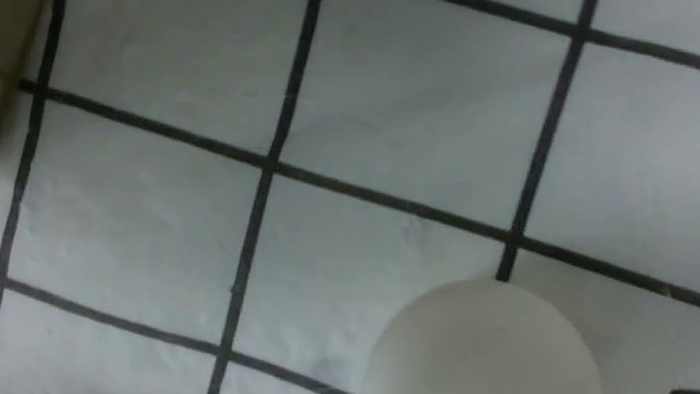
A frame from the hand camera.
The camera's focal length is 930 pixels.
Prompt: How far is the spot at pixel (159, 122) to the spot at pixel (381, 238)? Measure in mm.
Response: 51

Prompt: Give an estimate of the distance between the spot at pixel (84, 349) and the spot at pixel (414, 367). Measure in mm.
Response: 76

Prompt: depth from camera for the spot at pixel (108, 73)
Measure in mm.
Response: 192

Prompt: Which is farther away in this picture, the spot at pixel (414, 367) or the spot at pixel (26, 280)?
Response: spot at pixel (26, 280)

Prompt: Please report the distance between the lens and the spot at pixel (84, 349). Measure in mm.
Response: 200

